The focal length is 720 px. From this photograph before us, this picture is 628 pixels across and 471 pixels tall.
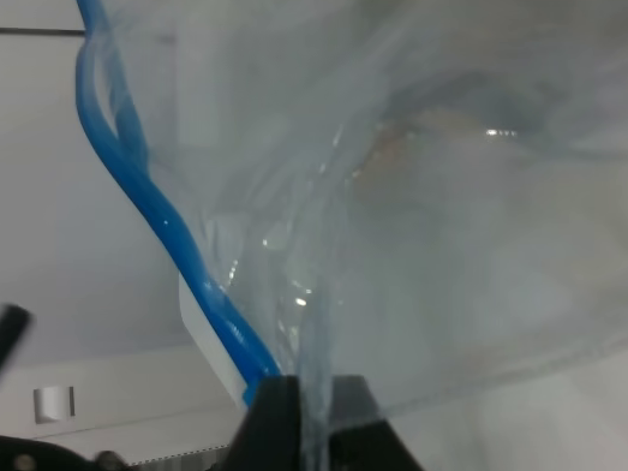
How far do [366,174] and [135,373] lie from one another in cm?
63.6

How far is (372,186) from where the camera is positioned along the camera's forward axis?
13.53 inches

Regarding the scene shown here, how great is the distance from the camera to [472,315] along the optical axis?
316mm

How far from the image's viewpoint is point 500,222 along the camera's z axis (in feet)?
1.01

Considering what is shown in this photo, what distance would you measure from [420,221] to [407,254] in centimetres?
1.6

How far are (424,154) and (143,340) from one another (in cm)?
62.4

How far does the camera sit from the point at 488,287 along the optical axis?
312mm

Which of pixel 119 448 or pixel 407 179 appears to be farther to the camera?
pixel 119 448

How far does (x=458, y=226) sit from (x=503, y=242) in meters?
0.02

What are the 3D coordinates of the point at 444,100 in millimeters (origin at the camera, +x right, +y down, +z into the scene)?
(58, -60, 327)

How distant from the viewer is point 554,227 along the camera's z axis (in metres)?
0.29

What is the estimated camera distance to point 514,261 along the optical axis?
30.5 centimetres

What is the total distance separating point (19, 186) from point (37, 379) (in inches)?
9.78

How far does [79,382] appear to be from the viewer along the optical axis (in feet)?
2.85

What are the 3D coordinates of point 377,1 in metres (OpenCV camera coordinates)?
(0.030, -0.109, 0.344)

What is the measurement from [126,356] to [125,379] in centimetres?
3.8

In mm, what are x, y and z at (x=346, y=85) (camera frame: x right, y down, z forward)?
(15, -72, 350)

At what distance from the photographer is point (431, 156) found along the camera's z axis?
1.088 feet

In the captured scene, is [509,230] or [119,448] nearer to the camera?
[509,230]

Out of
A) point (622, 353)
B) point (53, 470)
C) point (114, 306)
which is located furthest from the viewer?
point (114, 306)

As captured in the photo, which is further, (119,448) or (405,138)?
(119,448)

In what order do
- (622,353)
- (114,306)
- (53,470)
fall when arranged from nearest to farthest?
(53,470), (622,353), (114,306)

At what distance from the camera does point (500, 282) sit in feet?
1.01
